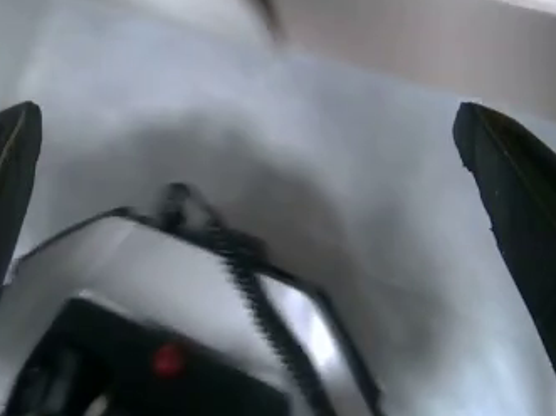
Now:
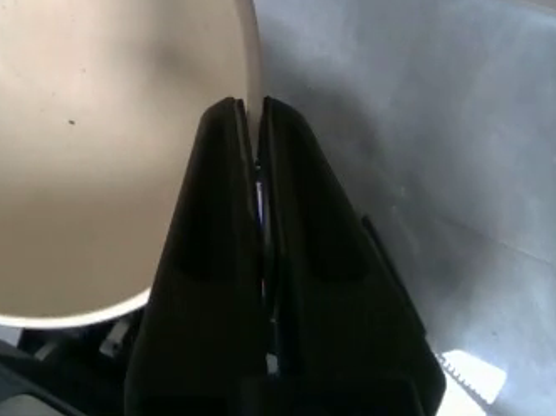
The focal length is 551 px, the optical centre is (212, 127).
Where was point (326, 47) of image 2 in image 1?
[290, 136]
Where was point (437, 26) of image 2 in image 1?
[386, 114]
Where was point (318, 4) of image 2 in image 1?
[280, 97]
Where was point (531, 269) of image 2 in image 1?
[490, 337]
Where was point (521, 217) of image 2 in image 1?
[475, 287]
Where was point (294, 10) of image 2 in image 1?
[260, 104]
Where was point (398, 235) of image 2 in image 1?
[365, 309]
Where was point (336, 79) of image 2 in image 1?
[300, 164]
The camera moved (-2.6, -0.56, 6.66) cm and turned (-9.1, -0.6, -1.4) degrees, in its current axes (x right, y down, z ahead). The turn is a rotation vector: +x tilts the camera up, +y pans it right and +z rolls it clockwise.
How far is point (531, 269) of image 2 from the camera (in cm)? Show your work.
In image 1: (490, 337)
Lens distortion: small
Without the rotation = (490, 337) rotated by (9.1, 0.6, 1.4) degrees = (480, 249)
Shift in x = 480 − 531 = -51 px
Pixels from centre = 480 − 212 = 268 px
Depth = (focal length × move right − pixels from centre × move ahead) / shift = (551 × (-2.6) − 268 × 6.66) / (-51) = (-1432.6 − 1784.88) / (-51) = -3217.48 / (-51) = 63.1 cm
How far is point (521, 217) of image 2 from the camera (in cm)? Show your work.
In image 1: (475, 287)
Lens distortion: small
Without the rotation = (475, 287) rotated by (9.1, 0.6, 1.4) degrees = (470, 202)
Shift in x = 470 − 521 = -51 px
Pixels from centre = 470 − 212 = 258 px
Depth = (focal length × move right − pixels from centre × move ahead) / shift = (551 × (-2.6) − 258 × 6.66) / (-51) = (-1432.6 − 1718.28) / (-51) = -3150.88 / (-51) = 61.8 cm
